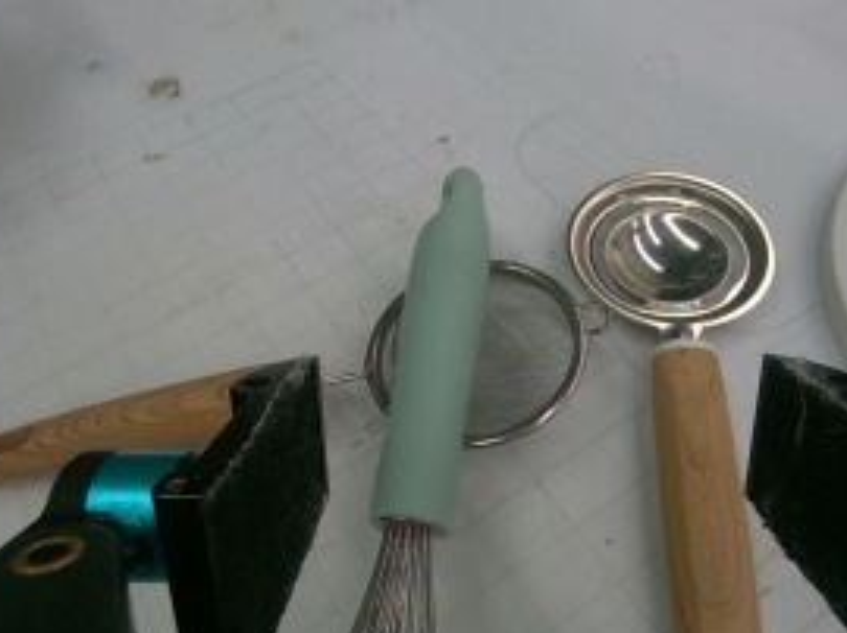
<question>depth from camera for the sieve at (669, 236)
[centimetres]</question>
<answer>24.5 cm.</answer>
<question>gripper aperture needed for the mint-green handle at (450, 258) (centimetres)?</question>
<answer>2.2 cm.</answer>
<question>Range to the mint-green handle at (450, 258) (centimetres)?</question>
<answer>20.1 cm.</answer>
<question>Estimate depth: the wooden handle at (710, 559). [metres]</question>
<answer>0.175 m.</answer>
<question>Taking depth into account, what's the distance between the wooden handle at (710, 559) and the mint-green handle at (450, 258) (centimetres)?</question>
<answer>10.9 cm.</answer>
